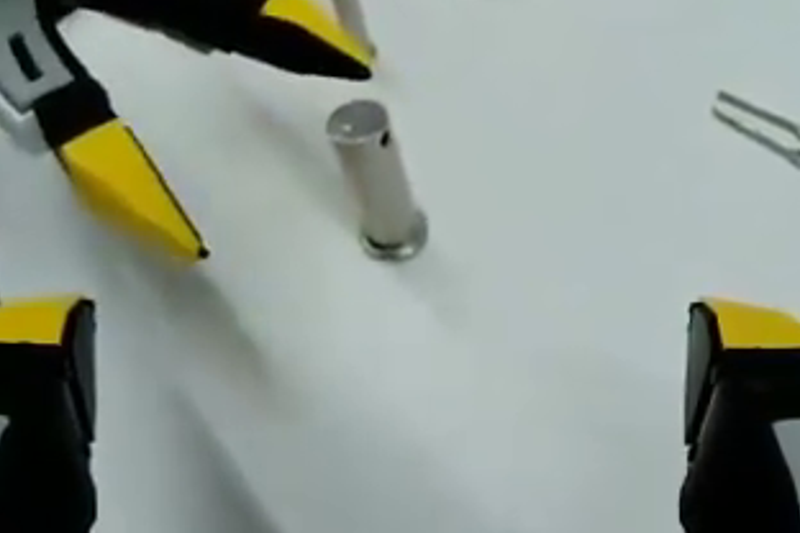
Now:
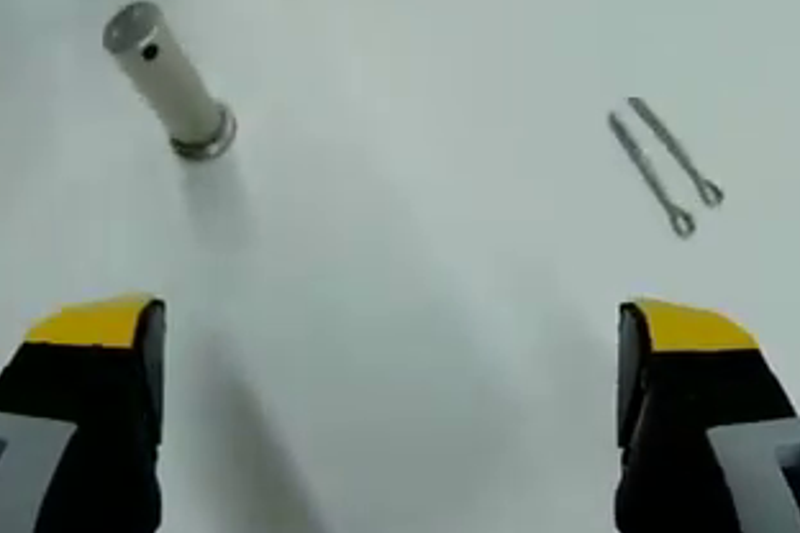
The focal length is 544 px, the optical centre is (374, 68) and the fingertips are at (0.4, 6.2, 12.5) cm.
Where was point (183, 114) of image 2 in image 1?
[396, 209]
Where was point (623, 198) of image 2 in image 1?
[747, 159]
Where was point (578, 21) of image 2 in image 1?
[652, 56]
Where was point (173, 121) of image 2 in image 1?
[380, 223]
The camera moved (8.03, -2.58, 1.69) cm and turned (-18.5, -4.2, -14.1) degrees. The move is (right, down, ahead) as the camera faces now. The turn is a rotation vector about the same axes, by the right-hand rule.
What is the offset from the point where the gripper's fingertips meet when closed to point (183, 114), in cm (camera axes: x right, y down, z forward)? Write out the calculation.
Same point in image 1: (396, 209)
Lens distortion: small
With the camera's turn undone = (396, 209) rotated by (18.5, 4.2, 14.1) degrees = (422, 38)
Shift in x = 422 - 183 = 239 px
Pixels from centre = 422 - 374 = 48 px
Depth = (focal length * move right - pixels from centre * move ahead) / shift = (544 * 8.03 - 48 * 1.69) / 239 = (4368.32 - 81.12) / 239 = 4287.2 / 239 = 17.9 cm
Right of the camera ≈ -6.6 cm
Down from the camera ≈ 1.6 cm
Offset = (right, down, depth) - fingertips = (-6.6, 1.6, 17.9) - (0.4, 6.2, 12.5) = (-7.0, -4.6, 5.4) cm
Would the fingertips close on that exact spot? no
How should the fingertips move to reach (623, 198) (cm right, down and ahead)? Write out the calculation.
Same point in image 1: (747, 159)
Lens distortion: too large to triangulate
Depth ≈ 16.9 cm
Right of the camera ≈ 8.5 cm
Down from the camera ≈ 4.5 cm
Offset = (right, down, depth) - fingertips = (8.5, 4.5, 16.9) - (0.4, 6.2, 12.5) = (8.1, -1.7, 4.4) cm
Would the fingertips close on that exact spot? no
